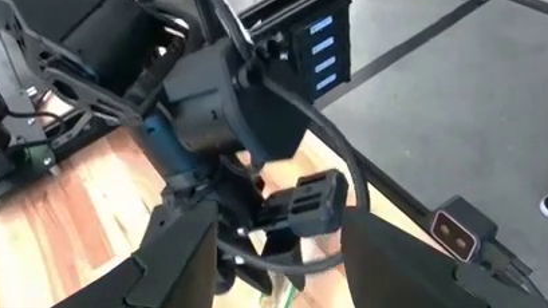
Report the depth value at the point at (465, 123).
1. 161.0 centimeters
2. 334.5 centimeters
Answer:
1
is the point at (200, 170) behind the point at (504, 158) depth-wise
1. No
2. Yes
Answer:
1
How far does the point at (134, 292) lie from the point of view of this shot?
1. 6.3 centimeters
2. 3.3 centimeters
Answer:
1
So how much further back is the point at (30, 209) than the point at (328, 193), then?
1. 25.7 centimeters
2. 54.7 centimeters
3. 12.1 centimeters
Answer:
1
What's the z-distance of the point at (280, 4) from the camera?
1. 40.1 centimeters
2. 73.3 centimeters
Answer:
2
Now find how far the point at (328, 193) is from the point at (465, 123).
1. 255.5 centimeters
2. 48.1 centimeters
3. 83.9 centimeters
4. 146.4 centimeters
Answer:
4
